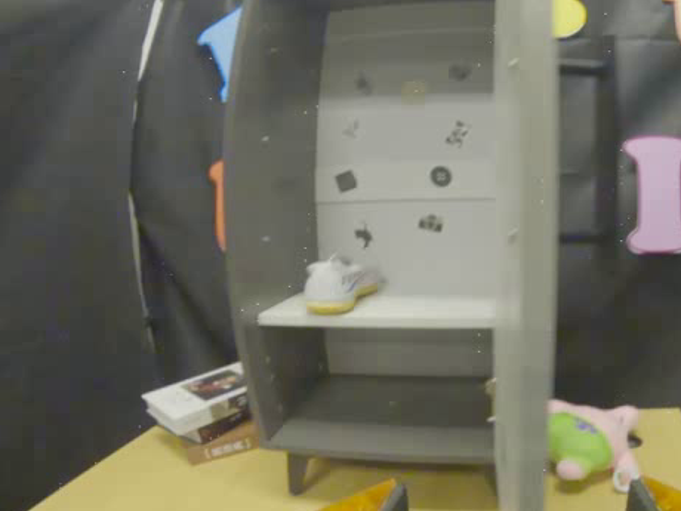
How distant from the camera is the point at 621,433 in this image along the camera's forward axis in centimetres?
62.9

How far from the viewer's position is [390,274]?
86.6 centimetres

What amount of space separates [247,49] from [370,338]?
0.613 m

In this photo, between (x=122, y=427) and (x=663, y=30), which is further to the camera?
(x=122, y=427)

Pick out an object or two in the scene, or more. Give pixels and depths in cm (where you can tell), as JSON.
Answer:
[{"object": "toy", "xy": [592, 439], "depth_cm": 60.8}, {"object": "door", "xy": [524, 206]}, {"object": "shelf", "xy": [379, 314], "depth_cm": 61.9}, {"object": "cabinet", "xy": [274, 206], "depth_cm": 74.9}]

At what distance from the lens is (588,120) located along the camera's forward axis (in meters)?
0.949

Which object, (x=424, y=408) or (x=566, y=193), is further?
(x=566, y=193)

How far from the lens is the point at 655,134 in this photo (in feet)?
2.928

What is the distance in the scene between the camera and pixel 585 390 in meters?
1.002

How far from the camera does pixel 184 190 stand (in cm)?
125.3

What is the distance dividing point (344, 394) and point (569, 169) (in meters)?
0.720

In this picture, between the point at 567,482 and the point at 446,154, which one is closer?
the point at 567,482

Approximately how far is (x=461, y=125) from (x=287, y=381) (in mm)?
564

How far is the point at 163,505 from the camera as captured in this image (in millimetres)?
673

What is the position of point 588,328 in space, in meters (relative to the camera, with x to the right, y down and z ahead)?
(0.558, 0.186, 0.985)

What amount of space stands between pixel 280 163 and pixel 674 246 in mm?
845

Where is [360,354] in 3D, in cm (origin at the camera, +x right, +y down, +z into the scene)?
(3.3, 21.4, 91.2)

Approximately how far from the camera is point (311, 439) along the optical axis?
65.1 centimetres
